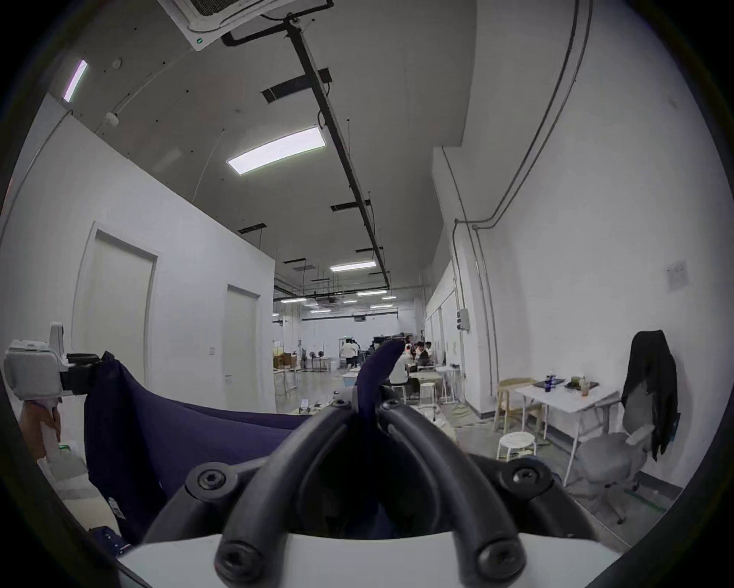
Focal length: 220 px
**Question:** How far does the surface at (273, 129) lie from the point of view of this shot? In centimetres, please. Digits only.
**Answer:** 309.8

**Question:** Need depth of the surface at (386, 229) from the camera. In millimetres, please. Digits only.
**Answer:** 7464

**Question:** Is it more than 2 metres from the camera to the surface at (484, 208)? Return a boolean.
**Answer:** true

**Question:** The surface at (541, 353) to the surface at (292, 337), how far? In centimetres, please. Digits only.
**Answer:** 756.1

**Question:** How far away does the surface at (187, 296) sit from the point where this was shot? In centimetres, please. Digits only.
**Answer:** 197.0

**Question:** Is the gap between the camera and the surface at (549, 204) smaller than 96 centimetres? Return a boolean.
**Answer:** false

